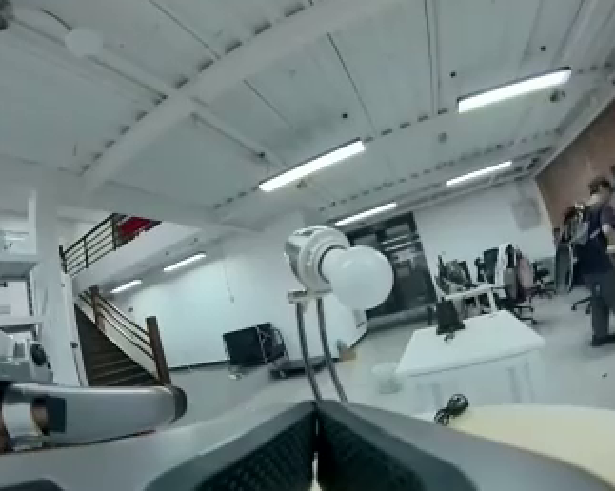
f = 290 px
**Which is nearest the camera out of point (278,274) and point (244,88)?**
Point (244,88)

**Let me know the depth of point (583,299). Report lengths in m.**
2.88 meters

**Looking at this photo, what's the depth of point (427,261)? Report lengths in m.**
4.93 meters

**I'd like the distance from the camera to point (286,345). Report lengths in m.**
4.81 meters

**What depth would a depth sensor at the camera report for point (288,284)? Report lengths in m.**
4.85 meters

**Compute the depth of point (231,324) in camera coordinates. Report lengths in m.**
5.07 meters

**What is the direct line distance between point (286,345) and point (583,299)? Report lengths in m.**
4.69 meters

